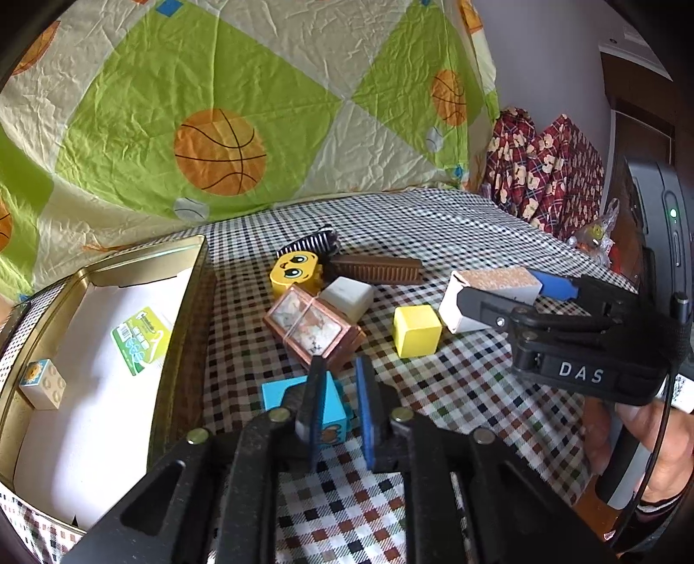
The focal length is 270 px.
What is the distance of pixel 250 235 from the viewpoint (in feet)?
1.24

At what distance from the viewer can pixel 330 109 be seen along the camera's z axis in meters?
0.40

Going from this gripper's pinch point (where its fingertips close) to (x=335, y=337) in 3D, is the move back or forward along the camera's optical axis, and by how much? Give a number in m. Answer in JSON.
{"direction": "forward", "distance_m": 0.035}

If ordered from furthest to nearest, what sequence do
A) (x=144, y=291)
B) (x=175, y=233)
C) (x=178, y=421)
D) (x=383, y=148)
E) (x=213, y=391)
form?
(x=383, y=148), (x=175, y=233), (x=144, y=291), (x=213, y=391), (x=178, y=421)

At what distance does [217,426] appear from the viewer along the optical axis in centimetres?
13.7

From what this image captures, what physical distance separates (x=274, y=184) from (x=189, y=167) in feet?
0.51

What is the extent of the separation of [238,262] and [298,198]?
22.3 cm

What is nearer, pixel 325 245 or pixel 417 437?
pixel 417 437

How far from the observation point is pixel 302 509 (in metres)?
0.10

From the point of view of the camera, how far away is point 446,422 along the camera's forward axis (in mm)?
140

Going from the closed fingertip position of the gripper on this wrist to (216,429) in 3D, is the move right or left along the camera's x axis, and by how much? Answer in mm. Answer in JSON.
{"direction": "left", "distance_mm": 75}

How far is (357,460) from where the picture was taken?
0.12 metres

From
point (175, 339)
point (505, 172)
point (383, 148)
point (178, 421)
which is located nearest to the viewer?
point (178, 421)

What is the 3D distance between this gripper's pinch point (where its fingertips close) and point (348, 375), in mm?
49

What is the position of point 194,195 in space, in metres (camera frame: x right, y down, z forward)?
(-0.243, -0.169, 0.375)

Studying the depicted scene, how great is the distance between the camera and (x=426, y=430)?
70mm

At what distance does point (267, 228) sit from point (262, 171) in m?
0.11

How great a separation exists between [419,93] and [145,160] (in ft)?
1.85

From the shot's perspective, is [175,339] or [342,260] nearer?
[175,339]

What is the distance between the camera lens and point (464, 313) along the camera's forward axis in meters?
0.15

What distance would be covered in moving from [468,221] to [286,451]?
1.579 feet

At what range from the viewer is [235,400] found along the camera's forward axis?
15.3 cm

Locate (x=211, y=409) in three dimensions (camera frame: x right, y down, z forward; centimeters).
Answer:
(-8.3, 7.3, 14.7)

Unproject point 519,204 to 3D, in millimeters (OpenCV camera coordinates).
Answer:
(579, -296, 672)

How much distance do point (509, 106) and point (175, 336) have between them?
3.476 ft

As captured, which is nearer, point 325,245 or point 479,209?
point 325,245

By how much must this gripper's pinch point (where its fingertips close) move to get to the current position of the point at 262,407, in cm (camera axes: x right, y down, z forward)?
(-4.8, 3.4, 2.0)
